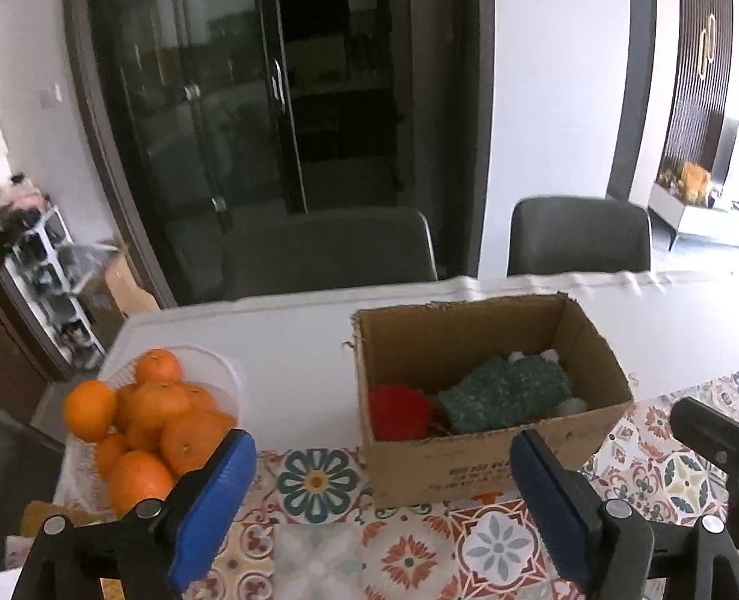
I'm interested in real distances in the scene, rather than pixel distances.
For the log: distance between pixel (495, 151) and pixel (416, 426)? Approximately 1.255 m.
What depth would a depth sensor at the camera report for pixel (495, 151)? I'd estimate 1.288 m.
Range to pixel (439, 159)? It's about 1.544 m away.
Please report the distance between the lens and pixel (372, 325). I'd estimate 0.368 m.
Which is closer: pixel (667, 497), pixel (173, 561)? Pixel (173, 561).
